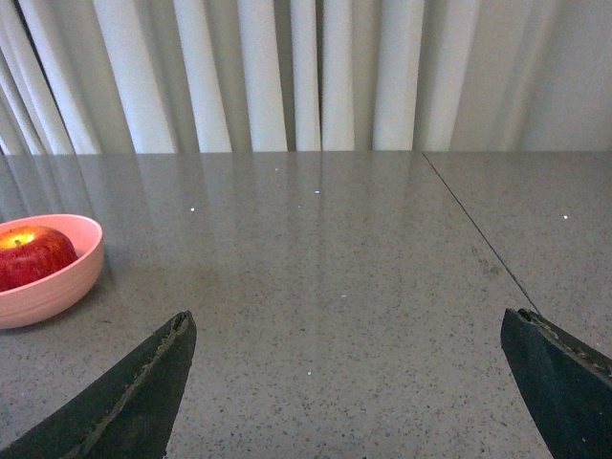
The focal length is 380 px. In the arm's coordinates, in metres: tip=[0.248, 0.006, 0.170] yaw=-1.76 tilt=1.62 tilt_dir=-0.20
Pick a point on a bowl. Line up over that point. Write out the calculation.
Bowl: at (26, 305)
Where the gripper would land: below the image
Offset right in the image ≈ -0.215 m
Offset up in the image ≈ 0.141 m
Image right, in the arm's axes = (cos(yaw), sin(yaw)) = (cos(-1.76), sin(-1.76)) = (-0.188, -0.982)
Image up, in the arm's axes = (-sin(yaw), cos(yaw)) = (0.982, -0.188)
Move = offset right × image right + offset up × image up = -0.215 × (-0.188, -0.982) + 0.141 × (0.982, -0.188) = (0.179, 0.185) m
Target = tip + move = (0.248, 0.006) + (0.179, 0.185) = (0.427, 0.191) m
Distance to move = √(0.179² + 0.185²) = 0.257 m
Lined up before the move (within 0.02 m)? 0.257 ≥ 0.02, so no
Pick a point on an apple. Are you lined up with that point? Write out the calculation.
Apple: at (34, 252)
Where the gripper would land: below the image
Offset right in the image ≈ -0.227 m
Offset up in the image ≈ 0.182 m
Image right, in the arm's axes = (cos(yaw), sin(yaw)) = (cos(-1.76), sin(-1.76)) = (-0.188, -0.982)
Image up, in the arm's axes = (-sin(yaw), cos(yaw)) = (0.982, -0.188)
Move = offset right × image right + offset up × image up = -0.227 × (-0.188, -0.982) + 0.182 × (0.982, -0.188) = (0.221, 0.189) m
Target = tip + move = (0.248, 0.006) + (0.221, 0.189) = (0.469, 0.195) m
Distance to move = √(0.221² + 0.189²) = 0.291 m
Lined up (within 0.02 m)? 0.291 ≥ 0.02, so no
